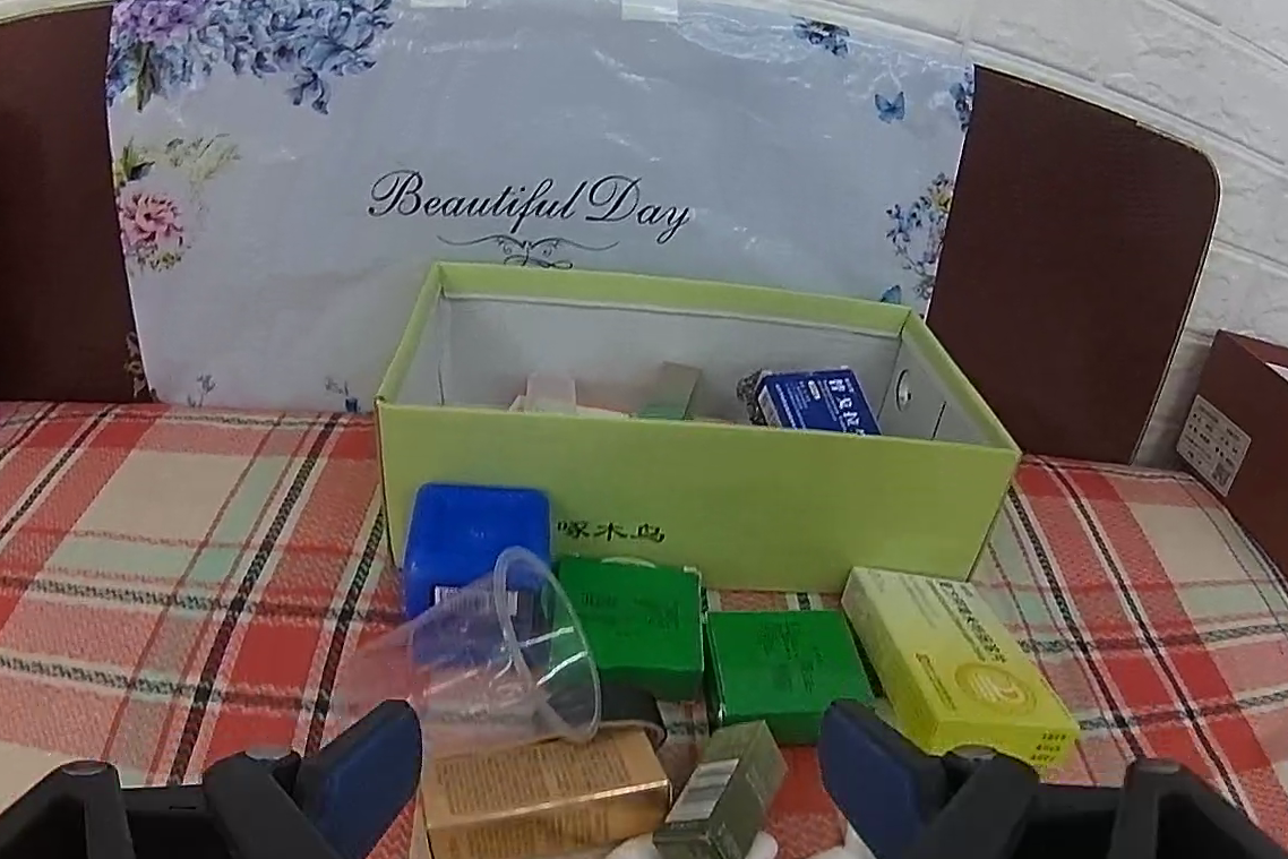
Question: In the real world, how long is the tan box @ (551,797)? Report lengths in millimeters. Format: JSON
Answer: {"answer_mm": 81}

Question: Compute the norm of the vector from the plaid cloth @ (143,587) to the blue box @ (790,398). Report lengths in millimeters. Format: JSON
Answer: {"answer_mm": 333}

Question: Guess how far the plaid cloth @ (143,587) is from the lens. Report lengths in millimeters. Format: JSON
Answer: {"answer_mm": 344}

